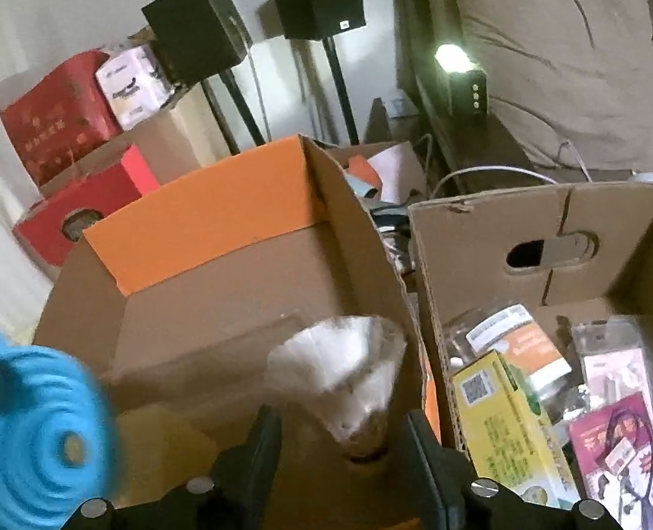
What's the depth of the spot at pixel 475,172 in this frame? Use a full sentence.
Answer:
The camera is separated from the spot at pixel 475,172 by 15.2 in.
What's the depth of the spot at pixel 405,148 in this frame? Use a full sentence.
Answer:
The camera is separated from the spot at pixel 405,148 by 27.0 in.
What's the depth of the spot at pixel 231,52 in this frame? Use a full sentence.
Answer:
The camera is separated from the spot at pixel 231,52 by 24.3 in.
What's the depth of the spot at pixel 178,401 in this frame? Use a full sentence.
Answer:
The camera is separated from the spot at pixel 178,401 by 9.6 in.
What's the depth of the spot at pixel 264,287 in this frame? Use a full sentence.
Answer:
The camera is separated from the spot at pixel 264,287 by 11.9 in.
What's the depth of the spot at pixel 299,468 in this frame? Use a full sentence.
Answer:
The camera is separated from the spot at pixel 299,468 by 7.5 in.
